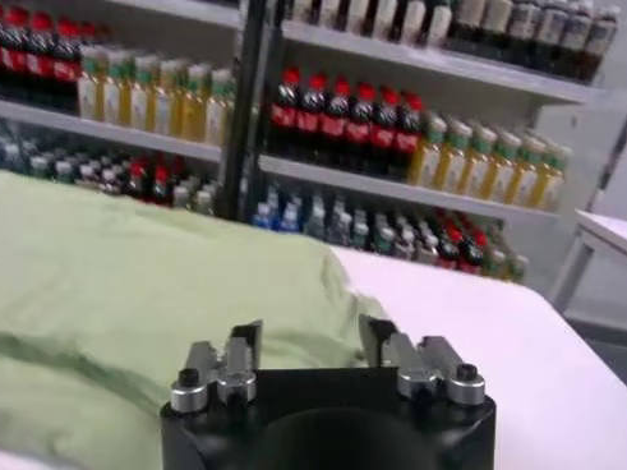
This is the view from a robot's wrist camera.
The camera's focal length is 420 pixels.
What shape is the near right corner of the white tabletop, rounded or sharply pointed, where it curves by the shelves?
Rounded

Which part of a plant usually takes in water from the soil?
A plant's roots usually take in water from the soil.

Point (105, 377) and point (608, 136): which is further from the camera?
point (608, 136)

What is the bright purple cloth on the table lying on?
The cloth is pale green, not purple; it's on a white surface.

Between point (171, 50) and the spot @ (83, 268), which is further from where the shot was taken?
point (171, 50)

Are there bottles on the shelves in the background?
Yes, many bottles

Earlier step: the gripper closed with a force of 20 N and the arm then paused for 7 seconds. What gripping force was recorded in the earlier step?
The recorded gripping force was 20 N.

